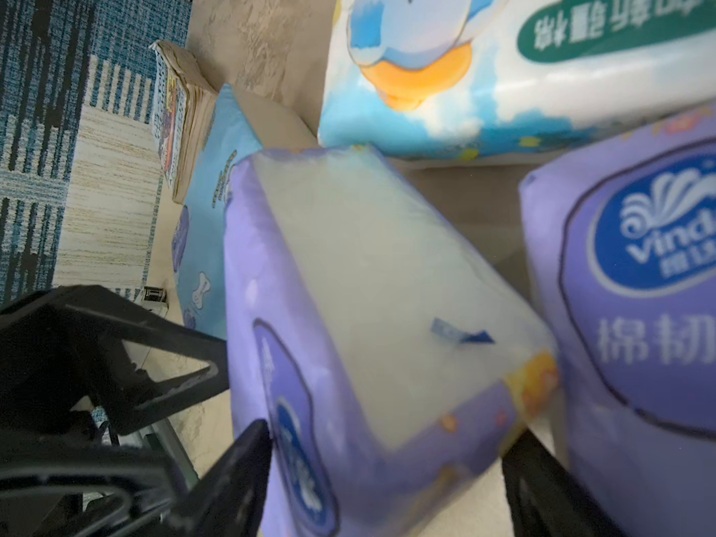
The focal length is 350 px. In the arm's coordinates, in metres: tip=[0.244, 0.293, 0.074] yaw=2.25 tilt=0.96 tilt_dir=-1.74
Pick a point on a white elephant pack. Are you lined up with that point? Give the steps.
White elephant pack: pixel (503, 48)
Where the gripper would land if lowered straight down: (389, 444)
Error right in the image ≈ 0.038 m
Error up in the image ≈ 0.094 m
Image right, in the arm's axes = (cos(yaw), sin(yaw)) = (cos(2.25), sin(2.25)) = (-0.628, 0.778)
Image up, in the arm's axes = (-sin(yaw), cos(yaw)) = (-0.778, -0.628)
Move = error right × image right + error up × image up = 0.038 × (-0.628, 0.778) + 0.094 × (-0.778, -0.628) = (-0.097, -0.029) m
New position = tip + move = (0.244, 0.293) + (-0.097, -0.029) = (0.147, 0.264) m
Length of the move = √((-0.097)² + (-0.029)²) = 0.101 m
Lined up (within 0.02 m)? 0.101 ≥ 0.02, so no
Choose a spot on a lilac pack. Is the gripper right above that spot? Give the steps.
Lilac pack: pixel (704, 229)
Where the gripper would land if lowered straight down: (389, 444)
Error right in the image ≈ 0.070 m
Error up in the image ≈ 0.045 m
Image right, in the arm's axes = (cos(yaw), sin(yaw)) = (cos(2.25), sin(2.25)) = (-0.628, 0.778)
Image up, in the arm's axes = (-sin(yaw), cos(yaw)) = (-0.778, -0.628)
Move = error right × image right + error up × image up = 0.070 × (-0.628, 0.778) + 0.045 × (-0.778, -0.628) = (-0.079, 0.026) m
New position = tip + move = (0.244, 0.293) + (-0.079, 0.026) = (0.165, 0.319) m
Length of the move = √((-0.079)² + 0.026²) = 0.083 m
Lined up (within 0.02 m)? 0.083 ≥ 0.02, so no
